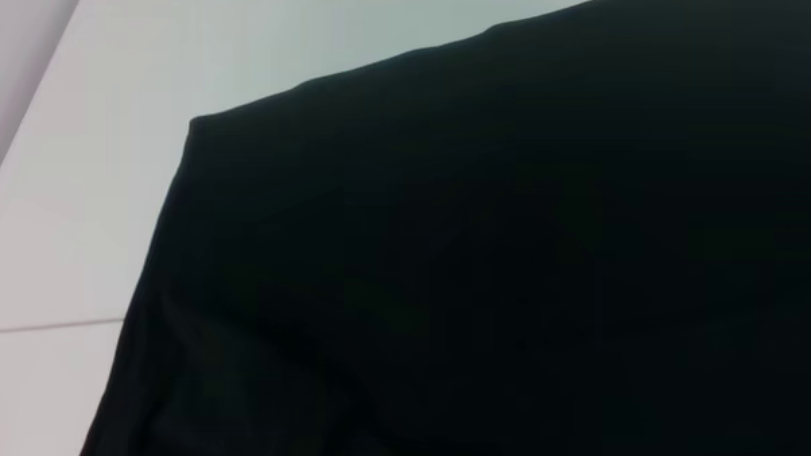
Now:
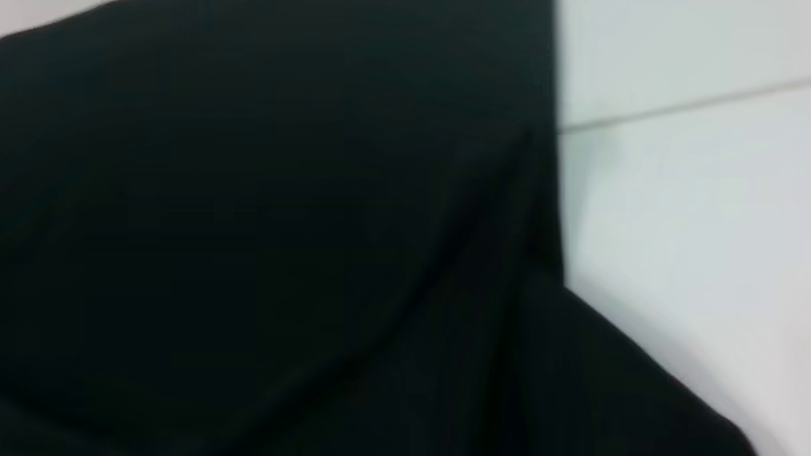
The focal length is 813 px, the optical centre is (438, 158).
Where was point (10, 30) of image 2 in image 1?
[317, 70]
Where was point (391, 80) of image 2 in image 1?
[764, 156]
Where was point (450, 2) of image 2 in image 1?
out of view
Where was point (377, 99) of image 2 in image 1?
[751, 177]
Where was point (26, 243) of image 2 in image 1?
[384, 297]
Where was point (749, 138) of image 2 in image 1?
out of view
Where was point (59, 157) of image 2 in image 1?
[400, 210]
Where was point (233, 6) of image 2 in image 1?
[558, 60]
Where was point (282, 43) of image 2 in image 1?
[622, 106]
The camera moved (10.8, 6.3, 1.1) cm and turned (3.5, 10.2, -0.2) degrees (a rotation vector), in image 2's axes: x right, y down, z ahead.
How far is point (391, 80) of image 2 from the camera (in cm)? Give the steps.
Match in image 1: (764, 156)
Lens distortion: small
Without the rotation = (764, 156) rotated by (-3.5, -10.2, 0.2) degrees = (606, 205)
Parallax in x = 606 - 391 = 215 px
Pixels from centre = 606 - 438 = 168 px
Depth = (focal length · move right - pixels from centre · move ahead) / parallax = (813 · 10.8 - 168 · 1.1) / 215 = (8780.4 - 184.8) / 215 = 8595.6 / 215 = 40.0 cm
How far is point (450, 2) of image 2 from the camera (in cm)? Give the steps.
Match in image 1: out of view, so can't triangulate
Estimated depth ≈ 42.0 cm
